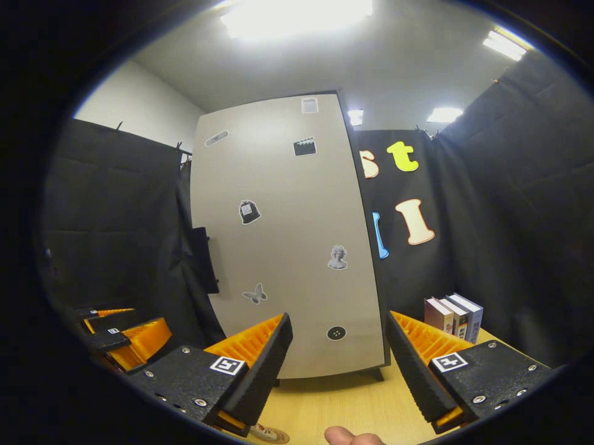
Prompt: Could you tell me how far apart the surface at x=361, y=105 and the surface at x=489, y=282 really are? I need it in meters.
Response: 2.991

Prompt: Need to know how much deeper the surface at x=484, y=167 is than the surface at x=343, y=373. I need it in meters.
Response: 0.266

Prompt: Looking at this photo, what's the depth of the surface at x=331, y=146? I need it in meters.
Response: 0.383

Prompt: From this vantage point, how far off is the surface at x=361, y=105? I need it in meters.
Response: 2.378

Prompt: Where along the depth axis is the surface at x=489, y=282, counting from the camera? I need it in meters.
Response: 0.562

